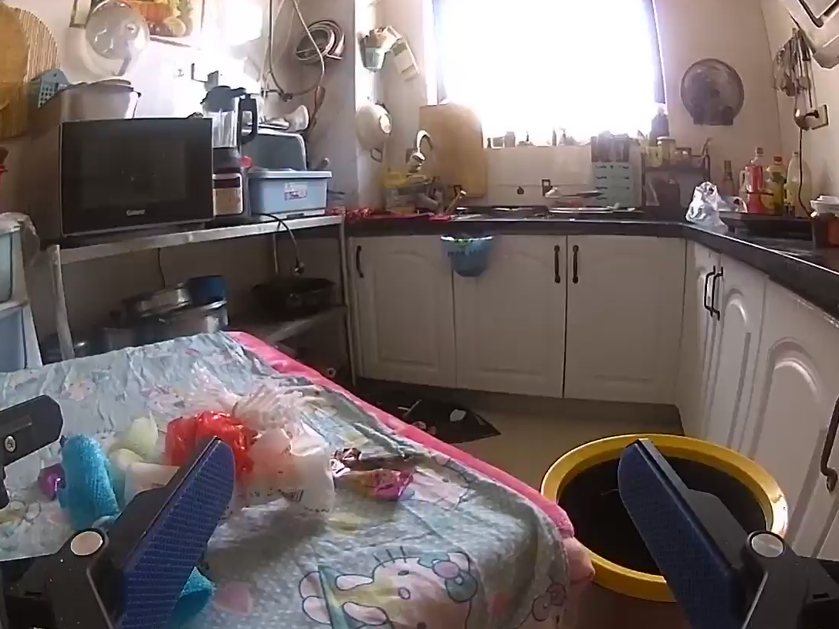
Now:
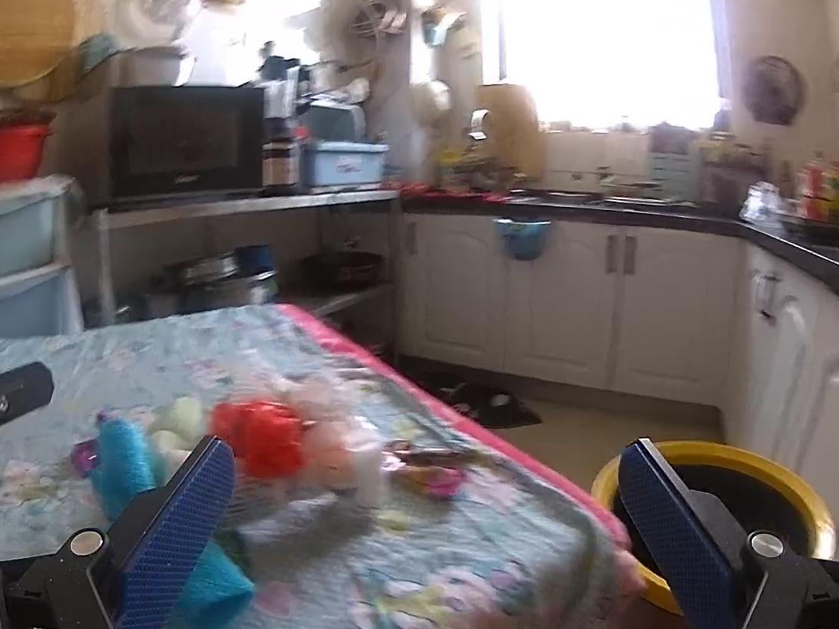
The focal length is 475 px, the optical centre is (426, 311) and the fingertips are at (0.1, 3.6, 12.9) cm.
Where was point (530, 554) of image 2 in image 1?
[475, 544]
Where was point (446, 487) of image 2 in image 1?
[391, 487]
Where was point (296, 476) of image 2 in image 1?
[245, 481]
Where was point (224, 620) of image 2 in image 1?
[187, 619]
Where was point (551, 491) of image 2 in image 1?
[494, 486]
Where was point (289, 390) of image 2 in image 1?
[237, 402]
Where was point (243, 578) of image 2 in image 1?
[204, 580]
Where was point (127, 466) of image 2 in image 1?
[90, 478]
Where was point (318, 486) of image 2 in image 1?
[268, 491]
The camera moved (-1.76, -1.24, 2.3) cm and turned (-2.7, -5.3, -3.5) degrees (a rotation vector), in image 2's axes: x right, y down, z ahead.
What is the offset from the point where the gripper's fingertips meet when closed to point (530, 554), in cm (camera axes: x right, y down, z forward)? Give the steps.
Same point in image 1: (475, 544)
Lens distortion: too large to triangulate
Estimated depth: about 29.1 cm
Right of the camera: about 7.2 cm
Down from the camera: about 16.7 cm
From the fingertips = (right, down, depth) - fingertips = (7.2, 16.7, 29.1) - (0.1, 3.6, 12.9) = (7.1, 13.1, 16.2) cm
Between the fingers? no
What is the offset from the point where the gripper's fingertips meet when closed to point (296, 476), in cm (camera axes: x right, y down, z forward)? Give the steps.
Same point in image 1: (245, 481)
Lens distortion: too large to triangulate
Estimated depth: about 29.9 cm
Right of the camera: about -8.8 cm
Down from the camera: about 11.1 cm
From the fingertips = (right, down, depth) - fingertips = (-8.8, 11.1, 29.9) - (0.1, 3.6, 12.9) = (-8.9, 7.5, 17.0) cm
Between the fingers? no
